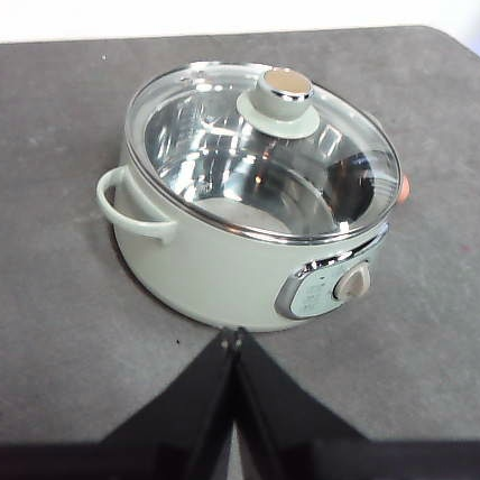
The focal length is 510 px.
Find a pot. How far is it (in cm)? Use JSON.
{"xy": [247, 196], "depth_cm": 55.4}
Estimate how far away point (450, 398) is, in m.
0.47
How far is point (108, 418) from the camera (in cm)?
38.7
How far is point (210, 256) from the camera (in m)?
0.38
